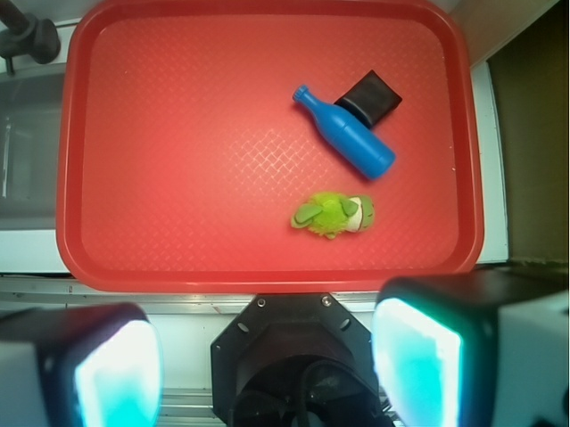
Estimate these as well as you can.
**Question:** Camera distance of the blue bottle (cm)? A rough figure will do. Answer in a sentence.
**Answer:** Looking through the camera, the blue bottle is about 27 cm away.

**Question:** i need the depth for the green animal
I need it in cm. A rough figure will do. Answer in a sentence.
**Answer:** The green animal is at a depth of 25 cm.

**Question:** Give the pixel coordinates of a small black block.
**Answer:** (x=372, y=98)

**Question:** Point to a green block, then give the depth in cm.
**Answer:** I can't see the green block here.

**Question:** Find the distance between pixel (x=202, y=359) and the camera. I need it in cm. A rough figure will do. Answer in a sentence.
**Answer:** Pixel (x=202, y=359) has a depth from the camera of 27 cm.

